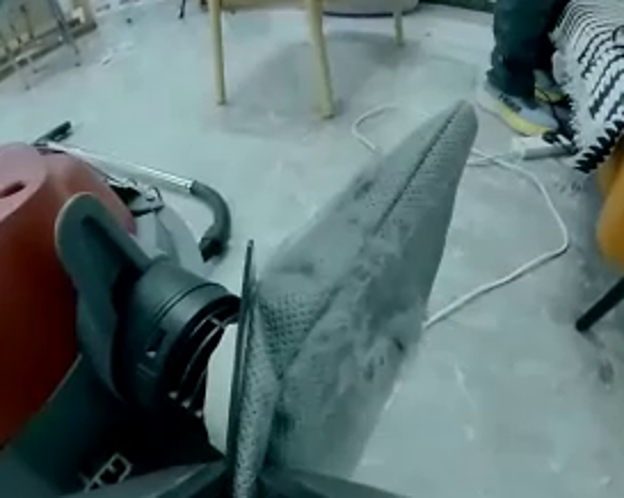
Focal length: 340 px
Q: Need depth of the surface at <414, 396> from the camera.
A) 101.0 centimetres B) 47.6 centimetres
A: B)
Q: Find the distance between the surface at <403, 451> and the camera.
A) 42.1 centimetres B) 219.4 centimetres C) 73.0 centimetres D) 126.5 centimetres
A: A)
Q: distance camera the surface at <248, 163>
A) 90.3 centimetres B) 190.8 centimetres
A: A)
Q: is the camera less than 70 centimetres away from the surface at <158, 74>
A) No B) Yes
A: A)
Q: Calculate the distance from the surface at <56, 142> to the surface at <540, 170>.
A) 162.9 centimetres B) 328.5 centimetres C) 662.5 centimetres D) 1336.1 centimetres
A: A)
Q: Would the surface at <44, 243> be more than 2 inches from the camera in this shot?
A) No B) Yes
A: B)
